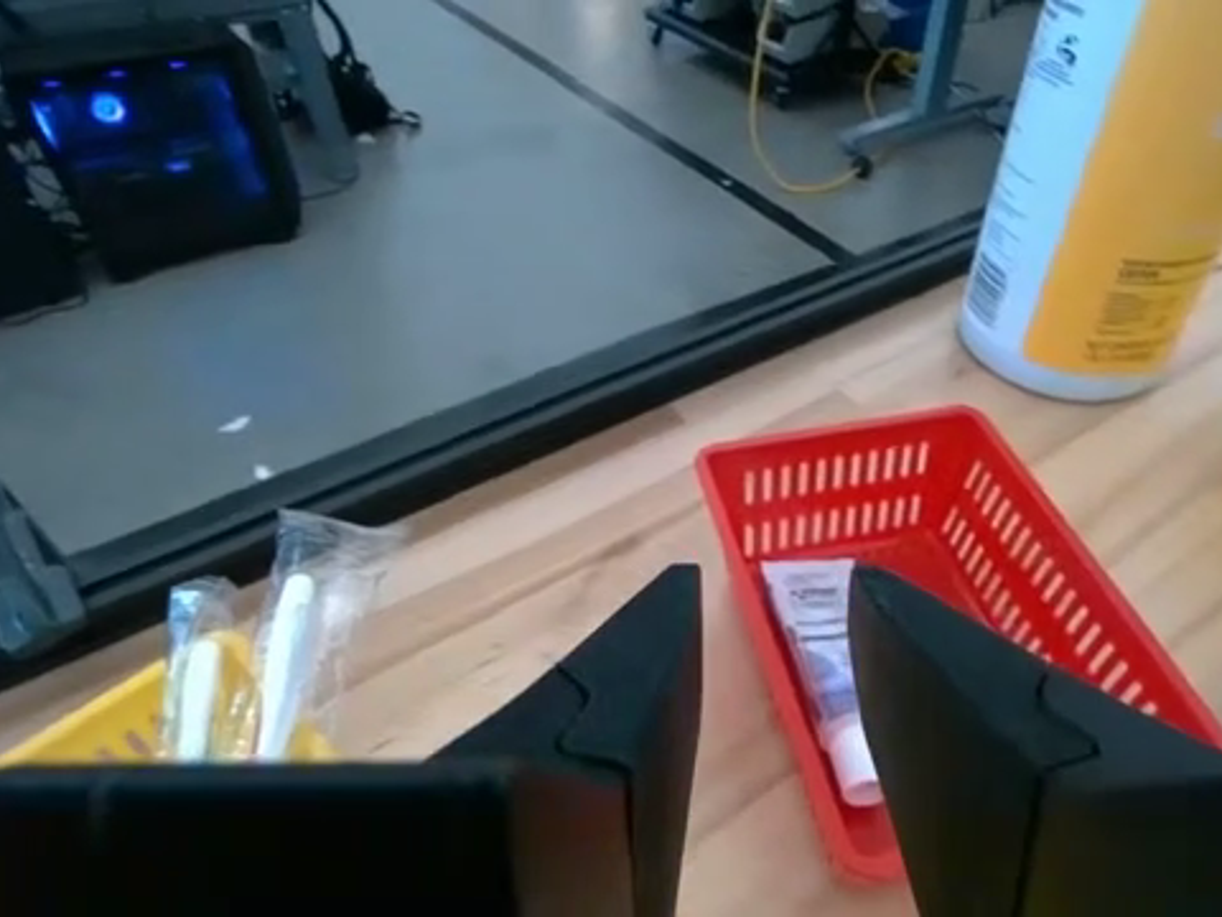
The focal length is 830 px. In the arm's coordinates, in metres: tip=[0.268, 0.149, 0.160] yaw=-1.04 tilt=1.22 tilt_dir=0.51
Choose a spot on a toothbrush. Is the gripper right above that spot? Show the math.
Toothbrush: pixel (286, 671)
Going straight down, the gripper lands: below the picture
Error right in the picture ≈ -0.114 m
Error up in the picture ≈ 0.058 m
Picture right, in the arm's axes = (cos(yaw), sin(yaw)) = (cos(-1.04), sin(-1.04)) = (0.506, -0.862)
Picture up, in the arm's axes = (-sin(yaw), cos(yaw)) = (0.862, 0.506)
Move = error right × picture right + error up × picture up = -0.114 × (0.506, -0.862) + 0.058 × (0.862, 0.506) = (-0.008, 0.128) m
Target = tip + move = (0.268, 0.149) + (-0.008, 0.128) = (0.260, 0.277) m
Distance to move = √((-0.008)² + 0.128²) = 0.128 m
Lined up (within 0.02 m)? 0.128 ≥ 0.02, so no
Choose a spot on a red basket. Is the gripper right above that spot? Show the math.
Red basket: pixel (905, 492)
Going straight down, the gripper lands: below the picture
Error right in the picture ≈ 0.076 m
Error up in the picture ≈ 0.170 m
Picture right, in the arm's axes = (cos(yaw), sin(yaw)) = (cos(-1.04), sin(-1.04)) = (0.506, -0.862)
Picture up, in the arm's axes = (-sin(yaw), cos(yaw)) = (0.862, 0.506)
Move = error right × picture right + error up × picture up = 0.076 × (0.506, -0.862) + 0.170 × (0.862, 0.506) = (0.185, 0.021) m
Target = tip + move = (0.268, 0.149) + (0.185, 0.021) = (0.453, 0.170) m
Distance to move = √(0.185² + 0.021²) = 0.186 m
Lined up (within 0.02 m)? 0.186 ≥ 0.02, so no
